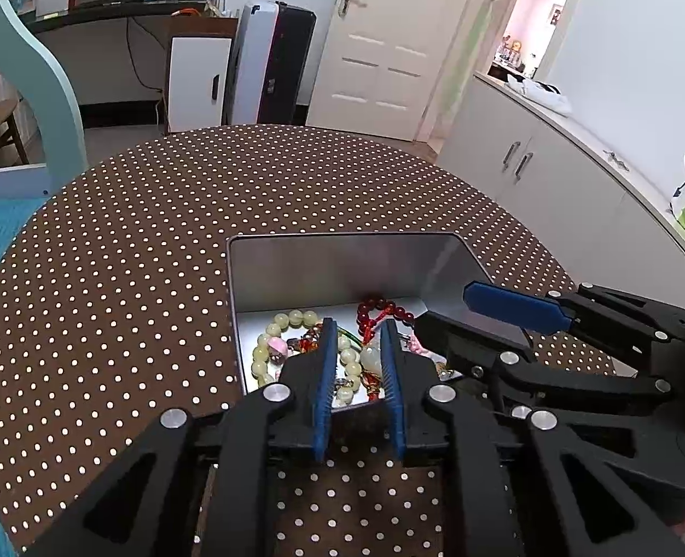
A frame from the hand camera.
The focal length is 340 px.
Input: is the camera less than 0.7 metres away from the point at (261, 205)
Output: yes
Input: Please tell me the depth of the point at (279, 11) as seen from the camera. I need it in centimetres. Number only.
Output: 115.0
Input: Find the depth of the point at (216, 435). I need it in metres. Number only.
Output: 0.072
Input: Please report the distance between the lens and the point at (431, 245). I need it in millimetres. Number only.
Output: 210
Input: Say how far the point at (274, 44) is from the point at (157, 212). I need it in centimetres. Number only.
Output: 146.1
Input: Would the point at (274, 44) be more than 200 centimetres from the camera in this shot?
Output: no
